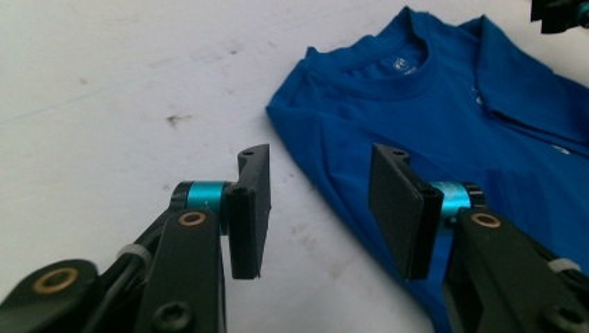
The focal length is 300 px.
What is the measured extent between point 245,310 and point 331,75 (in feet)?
0.509

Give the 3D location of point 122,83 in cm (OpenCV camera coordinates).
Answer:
(-10.3, -4.9, 17.9)

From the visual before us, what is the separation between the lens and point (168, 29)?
0.712ft

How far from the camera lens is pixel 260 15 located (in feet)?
0.827

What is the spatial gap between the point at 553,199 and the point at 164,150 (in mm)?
241

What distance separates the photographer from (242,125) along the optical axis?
179 mm

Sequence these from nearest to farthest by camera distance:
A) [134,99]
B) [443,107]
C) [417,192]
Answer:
[417,192], [134,99], [443,107]

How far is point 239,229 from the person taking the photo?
0.260ft

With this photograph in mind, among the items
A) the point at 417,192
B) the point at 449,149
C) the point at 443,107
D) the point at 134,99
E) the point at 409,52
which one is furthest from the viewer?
the point at 409,52

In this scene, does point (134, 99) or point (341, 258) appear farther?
point (134, 99)

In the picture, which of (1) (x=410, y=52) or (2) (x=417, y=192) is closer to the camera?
(2) (x=417, y=192)

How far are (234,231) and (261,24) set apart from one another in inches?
8.38

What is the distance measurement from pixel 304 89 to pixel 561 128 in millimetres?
212

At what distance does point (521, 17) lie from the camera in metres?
0.376

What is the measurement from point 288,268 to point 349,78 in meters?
0.141

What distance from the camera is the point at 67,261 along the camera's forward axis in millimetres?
58

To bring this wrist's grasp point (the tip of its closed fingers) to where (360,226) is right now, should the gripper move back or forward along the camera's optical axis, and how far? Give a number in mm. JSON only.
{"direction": "forward", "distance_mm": 39}

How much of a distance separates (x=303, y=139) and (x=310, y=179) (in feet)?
0.079

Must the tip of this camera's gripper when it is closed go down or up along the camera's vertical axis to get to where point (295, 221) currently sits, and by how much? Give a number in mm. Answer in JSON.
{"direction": "down", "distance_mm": 25}

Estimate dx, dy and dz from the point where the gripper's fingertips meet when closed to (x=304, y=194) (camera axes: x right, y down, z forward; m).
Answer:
(-0.004, 0.013, 0.049)

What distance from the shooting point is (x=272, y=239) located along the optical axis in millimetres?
143

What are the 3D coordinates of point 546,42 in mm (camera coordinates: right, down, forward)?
(291, -144, 346)

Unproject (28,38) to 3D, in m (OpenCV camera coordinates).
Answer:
(-0.164, -0.079, 0.185)

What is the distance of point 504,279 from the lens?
0.054 m

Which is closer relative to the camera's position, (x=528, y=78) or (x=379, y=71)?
(x=379, y=71)

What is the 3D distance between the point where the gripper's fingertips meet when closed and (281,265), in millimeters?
52

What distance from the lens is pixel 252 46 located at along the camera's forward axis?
226mm
